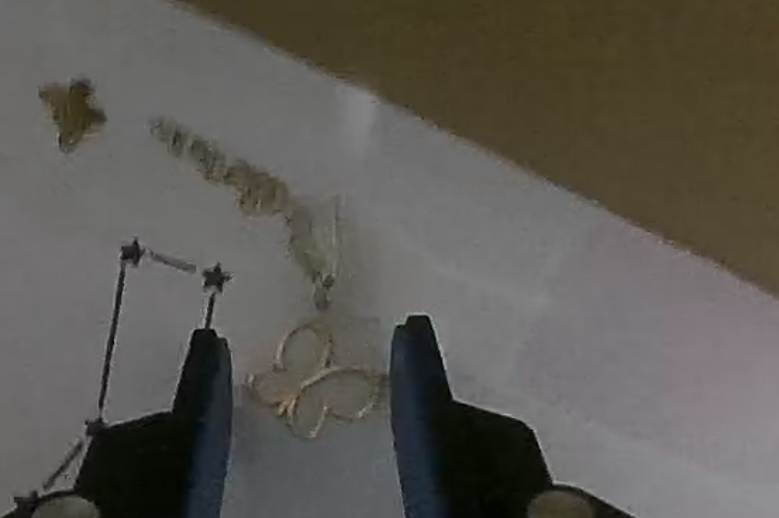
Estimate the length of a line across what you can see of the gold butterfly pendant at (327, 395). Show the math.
Real size ≈ 1.7 cm
Endpoints: (277, 351), (356, 421)
Size in the image = sqrt((356 - 277)^2 + (421 - 351)^2) = 106 px
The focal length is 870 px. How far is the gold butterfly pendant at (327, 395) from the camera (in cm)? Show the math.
Depth = focal length * real size / size in the image = 870 * 1.7 / 106 = 14.0 cm
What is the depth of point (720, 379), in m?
0.132
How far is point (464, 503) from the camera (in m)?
0.081
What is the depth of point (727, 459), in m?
0.125
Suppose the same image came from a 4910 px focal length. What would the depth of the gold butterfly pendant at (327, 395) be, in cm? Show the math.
Depth = focal length * real size / size in the image = 4910 * 1.7 / 106 = 78.7 cm
